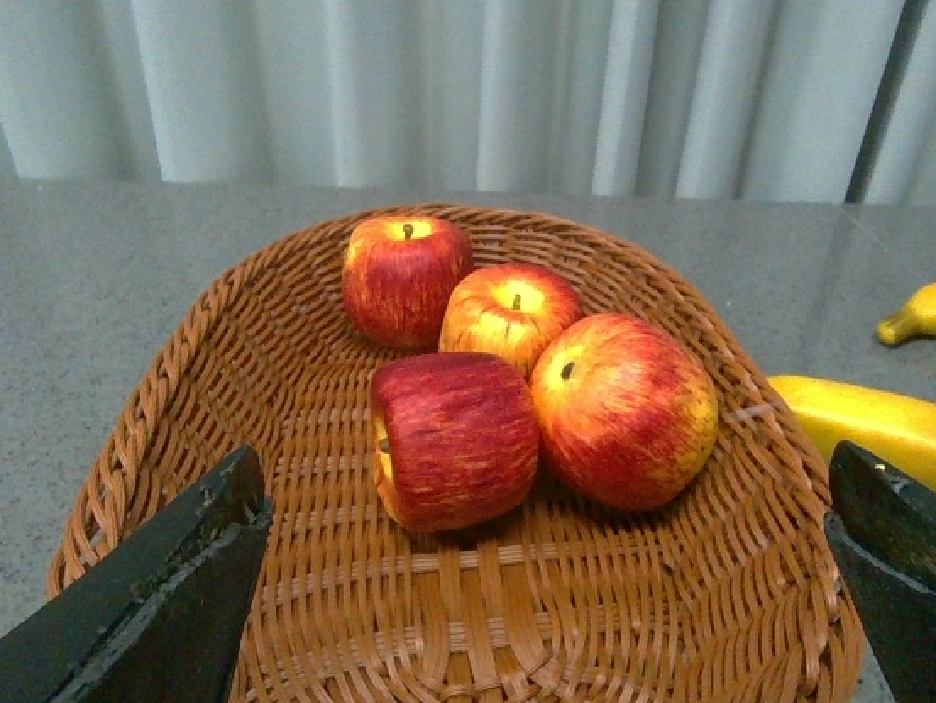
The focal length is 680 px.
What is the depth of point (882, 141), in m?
0.616
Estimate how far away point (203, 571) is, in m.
0.082
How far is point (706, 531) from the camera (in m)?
0.245
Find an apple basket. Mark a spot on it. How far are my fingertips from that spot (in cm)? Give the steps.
Where the fingertips would meet: at (532, 453), depth ≈ 10.2 cm
Apple basket: at (708, 598), depth ≈ 22.4 cm
Forward = object depth - fingertip depth = 22.4 - 10.2 = 12.2 cm
Right of the fingertips ≈ 6.9 cm
Down from the fingertips ≈ 7.4 cm
Distance = √(forward² + right² + down²) = √(12.2² + 6.9² + 7.4²) = 15.8 cm
